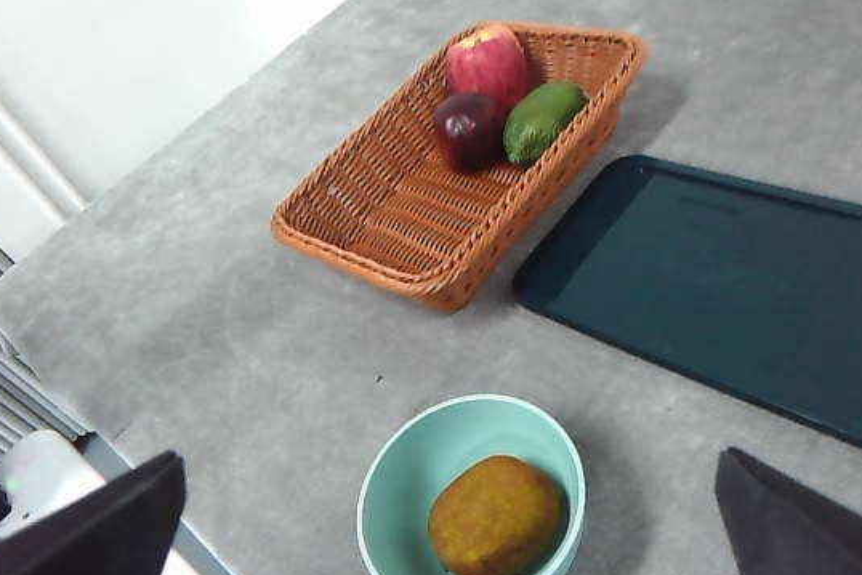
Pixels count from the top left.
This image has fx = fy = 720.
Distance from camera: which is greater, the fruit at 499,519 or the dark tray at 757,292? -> dark tray
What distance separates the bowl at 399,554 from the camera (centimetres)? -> 37.9
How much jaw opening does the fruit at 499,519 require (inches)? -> 2.7
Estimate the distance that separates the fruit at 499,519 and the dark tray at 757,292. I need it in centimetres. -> 22.1
